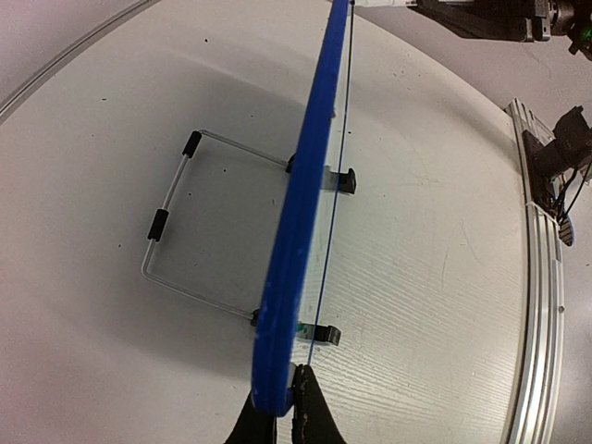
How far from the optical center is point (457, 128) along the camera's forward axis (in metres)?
0.46

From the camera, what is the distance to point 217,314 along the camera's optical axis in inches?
9.56

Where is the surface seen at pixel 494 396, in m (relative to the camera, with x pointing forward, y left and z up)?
(0.271, -0.240, -0.210)

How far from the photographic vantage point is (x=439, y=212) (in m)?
0.36

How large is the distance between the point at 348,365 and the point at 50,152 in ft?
1.17

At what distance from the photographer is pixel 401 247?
1.049 ft

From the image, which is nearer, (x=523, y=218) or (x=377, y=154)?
(x=377, y=154)

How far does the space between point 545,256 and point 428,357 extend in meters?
0.30

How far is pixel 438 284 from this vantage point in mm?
313

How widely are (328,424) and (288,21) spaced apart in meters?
0.54

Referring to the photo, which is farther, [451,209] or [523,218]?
[523,218]

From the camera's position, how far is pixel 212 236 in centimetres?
27.0

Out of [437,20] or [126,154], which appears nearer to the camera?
[437,20]

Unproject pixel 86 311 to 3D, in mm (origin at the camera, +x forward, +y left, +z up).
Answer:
(212, 163, -77)

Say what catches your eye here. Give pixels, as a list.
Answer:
- wire stand [158, 225]

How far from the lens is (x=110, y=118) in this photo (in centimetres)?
29.1

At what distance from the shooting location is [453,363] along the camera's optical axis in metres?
0.28

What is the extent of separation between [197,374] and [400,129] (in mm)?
381
